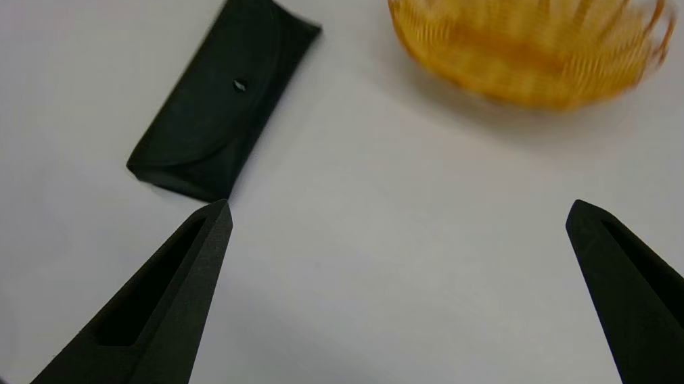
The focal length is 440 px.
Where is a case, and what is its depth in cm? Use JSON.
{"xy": [221, 101], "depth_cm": 31.7}
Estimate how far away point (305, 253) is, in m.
0.31
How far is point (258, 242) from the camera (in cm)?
31.5
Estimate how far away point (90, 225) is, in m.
0.33
